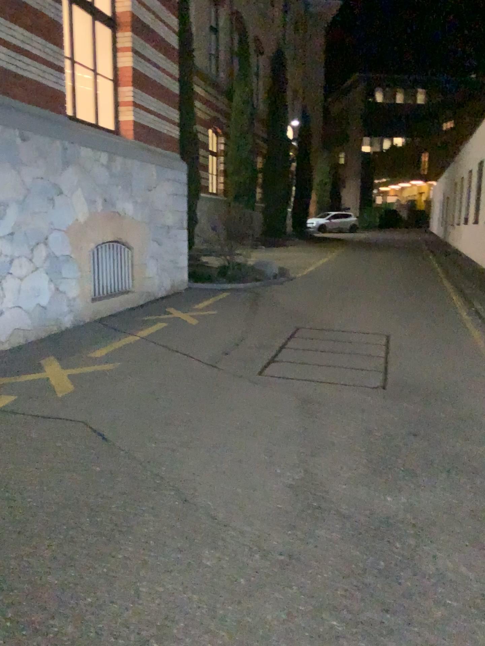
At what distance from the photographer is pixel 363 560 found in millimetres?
2402

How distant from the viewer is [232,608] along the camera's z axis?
211 centimetres

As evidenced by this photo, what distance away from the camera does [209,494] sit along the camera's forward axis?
2.92 metres

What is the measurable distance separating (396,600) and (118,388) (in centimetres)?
296

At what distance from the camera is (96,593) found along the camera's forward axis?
216 cm

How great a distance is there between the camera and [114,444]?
349 centimetres

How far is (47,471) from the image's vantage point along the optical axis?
10.2 ft

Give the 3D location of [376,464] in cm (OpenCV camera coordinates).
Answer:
(83, 92, 331)

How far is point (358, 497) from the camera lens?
293 centimetres

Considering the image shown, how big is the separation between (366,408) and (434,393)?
721 millimetres

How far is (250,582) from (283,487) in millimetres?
818

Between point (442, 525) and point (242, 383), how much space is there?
2.35m

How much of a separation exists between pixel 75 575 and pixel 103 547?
0.20 meters

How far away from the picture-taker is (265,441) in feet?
11.8

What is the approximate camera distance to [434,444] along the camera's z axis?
3.60 meters

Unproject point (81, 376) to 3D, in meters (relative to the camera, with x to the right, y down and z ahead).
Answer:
(-1.46, 0.55, 4.87)

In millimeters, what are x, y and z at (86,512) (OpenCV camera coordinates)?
(-788, 996, 2713)
